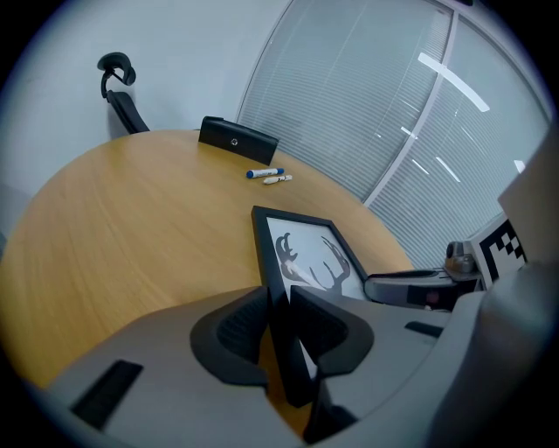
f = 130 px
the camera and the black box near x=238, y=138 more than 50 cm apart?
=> no
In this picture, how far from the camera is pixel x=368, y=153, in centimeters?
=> I'd estimate 58.2 cm.
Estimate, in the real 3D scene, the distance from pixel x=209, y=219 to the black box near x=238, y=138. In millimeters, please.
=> About 313 mm apart.
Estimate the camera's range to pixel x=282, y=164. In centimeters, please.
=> Roughly 46.3 cm.
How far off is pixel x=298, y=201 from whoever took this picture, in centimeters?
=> That's 26.9 cm.
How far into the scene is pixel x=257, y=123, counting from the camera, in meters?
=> 0.811 m from the camera.
